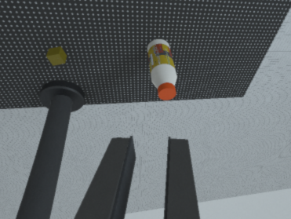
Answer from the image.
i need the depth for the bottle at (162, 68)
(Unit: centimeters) 37.0
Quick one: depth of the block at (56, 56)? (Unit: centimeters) 41.7
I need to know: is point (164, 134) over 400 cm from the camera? no
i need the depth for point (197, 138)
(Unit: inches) 95.9
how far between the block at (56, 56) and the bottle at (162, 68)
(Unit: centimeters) 19.4
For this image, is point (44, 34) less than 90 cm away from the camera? yes
